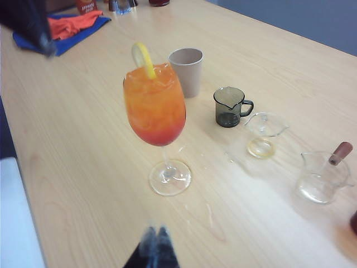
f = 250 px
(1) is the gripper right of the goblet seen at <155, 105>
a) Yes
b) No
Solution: a) Yes
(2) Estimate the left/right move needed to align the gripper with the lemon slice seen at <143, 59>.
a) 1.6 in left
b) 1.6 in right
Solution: a) 1.6 in left
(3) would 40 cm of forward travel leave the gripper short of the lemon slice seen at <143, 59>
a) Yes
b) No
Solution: b) No
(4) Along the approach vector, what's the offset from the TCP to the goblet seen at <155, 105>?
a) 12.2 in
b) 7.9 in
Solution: b) 7.9 in
